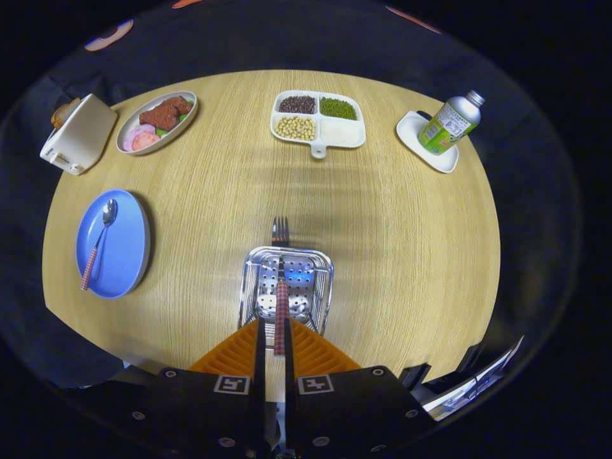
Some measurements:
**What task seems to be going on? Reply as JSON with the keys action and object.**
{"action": "moving with the gripper", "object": "fork"}

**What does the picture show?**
A gripper with orange fingers reaches over a wooden table set with dishes, food, cutlery, a metal basket and a bottle.

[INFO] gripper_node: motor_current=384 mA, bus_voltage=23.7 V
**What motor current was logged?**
The logged motor current was 384 mA.

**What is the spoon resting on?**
The spoon is resting on a blue plate.

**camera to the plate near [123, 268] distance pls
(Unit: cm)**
23.0 centimetres.

